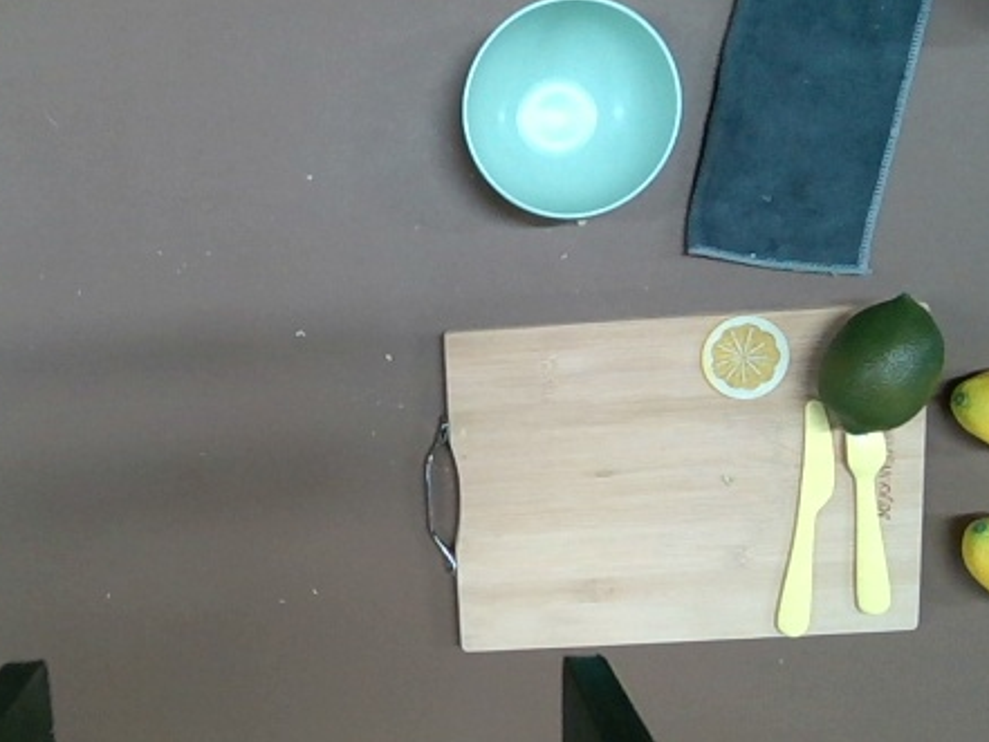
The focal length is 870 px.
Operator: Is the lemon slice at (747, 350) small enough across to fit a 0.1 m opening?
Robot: yep
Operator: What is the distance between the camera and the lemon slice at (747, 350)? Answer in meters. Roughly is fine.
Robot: 0.59 m
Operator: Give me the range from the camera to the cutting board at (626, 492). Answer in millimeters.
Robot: 614 mm
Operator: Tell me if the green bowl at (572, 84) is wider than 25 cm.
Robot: nope
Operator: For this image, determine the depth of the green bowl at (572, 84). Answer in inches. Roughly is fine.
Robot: 22 in
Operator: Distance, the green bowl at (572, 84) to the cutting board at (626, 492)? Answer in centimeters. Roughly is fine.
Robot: 28 cm
